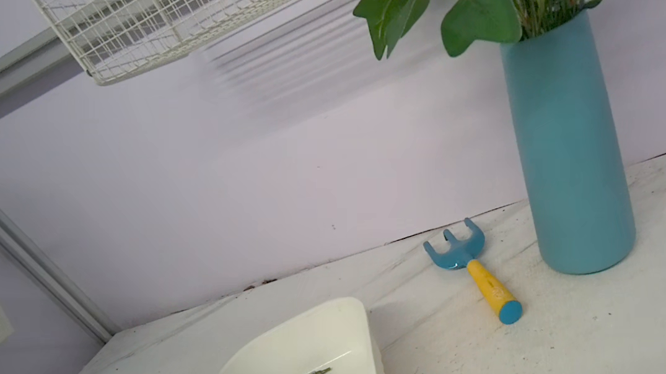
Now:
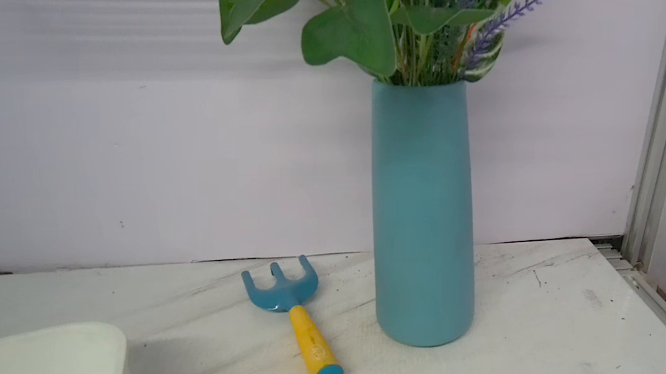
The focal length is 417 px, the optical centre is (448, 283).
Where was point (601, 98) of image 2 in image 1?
out of view
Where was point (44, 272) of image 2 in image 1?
[294, 275]
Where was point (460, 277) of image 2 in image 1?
[614, 200]
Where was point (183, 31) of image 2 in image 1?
[345, 61]
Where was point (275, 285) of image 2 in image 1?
[450, 248]
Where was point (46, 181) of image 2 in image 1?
[283, 208]
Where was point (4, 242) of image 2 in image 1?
[268, 259]
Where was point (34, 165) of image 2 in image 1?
[274, 199]
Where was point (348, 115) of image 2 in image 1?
[482, 81]
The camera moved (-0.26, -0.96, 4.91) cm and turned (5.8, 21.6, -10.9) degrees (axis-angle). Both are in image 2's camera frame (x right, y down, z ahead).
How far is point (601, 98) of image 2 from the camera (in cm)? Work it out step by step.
Same point in image 1: out of view, so can't triangulate
Depth by eye ~ 50.6 cm
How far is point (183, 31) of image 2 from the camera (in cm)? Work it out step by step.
Same point in image 1: (345, 61)
Lens distortion: small, but non-square pixels can throw off triangulation
Depth by eye ~ 41.4 cm
